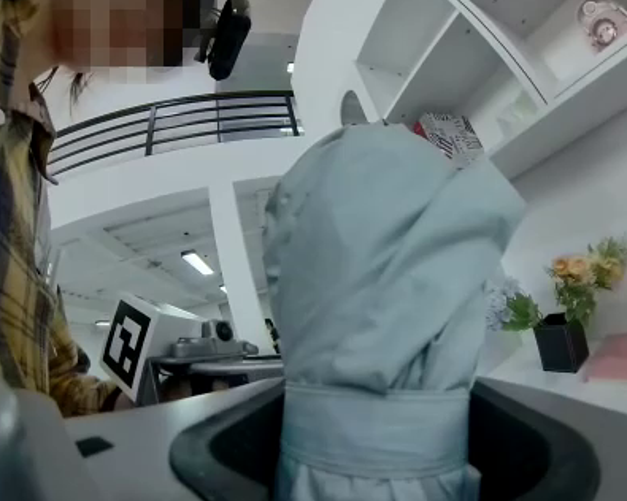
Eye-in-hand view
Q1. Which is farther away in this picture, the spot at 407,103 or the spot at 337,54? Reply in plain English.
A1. Between the spot at 407,103 and the spot at 337,54, the one lying at greater depth is the spot at 337,54.

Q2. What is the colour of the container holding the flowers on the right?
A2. Black

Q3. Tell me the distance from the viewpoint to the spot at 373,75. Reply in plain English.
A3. Measured from the camera, the spot at 373,75 is 75.7 centimeters away.

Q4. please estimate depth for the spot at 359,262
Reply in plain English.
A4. Along the camera's viewing axis, the spot at 359,262 is 7.8 centimeters out.

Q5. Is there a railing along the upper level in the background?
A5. Yes, a railing runs along the upper level.

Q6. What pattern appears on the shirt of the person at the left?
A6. A plaid pattern

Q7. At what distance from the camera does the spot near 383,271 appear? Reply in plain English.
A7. In camera coordinates, the spot near 383,271 has a depth of 7.6 centimeters.

